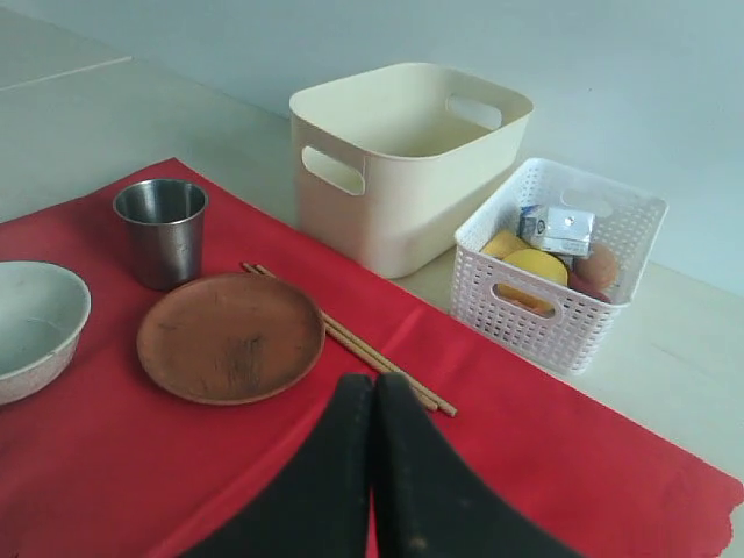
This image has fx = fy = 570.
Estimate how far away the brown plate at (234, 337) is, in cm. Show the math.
Real size ~ 14.7 cm
Edge pixels: (137, 338), (323, 338)
Apparent size = 323 - 137 = 186 px
Distance from the camera = focal length * real size / apparent size = 570 * 14.7 / 186 = 45.0 cm
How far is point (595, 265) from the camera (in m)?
0.56
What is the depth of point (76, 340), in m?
0.42
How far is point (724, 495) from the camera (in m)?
0.40
